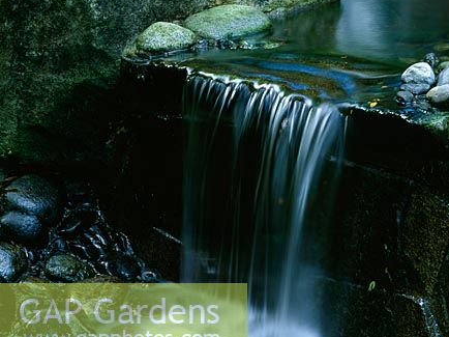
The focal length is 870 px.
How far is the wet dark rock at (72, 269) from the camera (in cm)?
515.2
